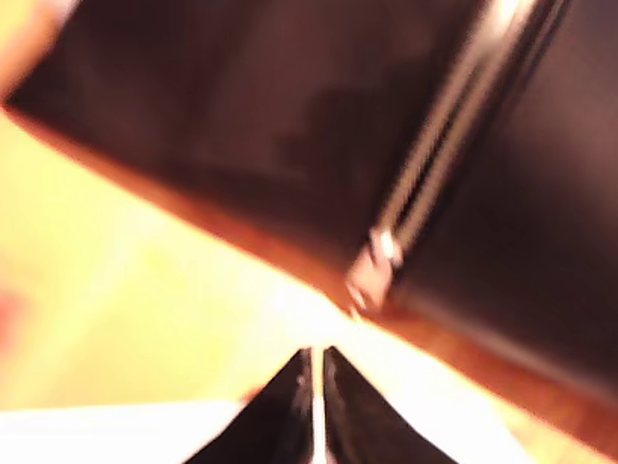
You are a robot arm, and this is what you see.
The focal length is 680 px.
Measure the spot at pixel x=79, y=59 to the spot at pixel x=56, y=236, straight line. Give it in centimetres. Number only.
5.9

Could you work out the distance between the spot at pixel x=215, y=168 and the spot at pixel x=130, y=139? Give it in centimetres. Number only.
3.0

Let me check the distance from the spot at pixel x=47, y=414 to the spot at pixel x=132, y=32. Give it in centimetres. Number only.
12.2

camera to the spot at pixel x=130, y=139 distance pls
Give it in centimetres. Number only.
21.5

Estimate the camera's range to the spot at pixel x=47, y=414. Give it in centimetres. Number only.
20.6

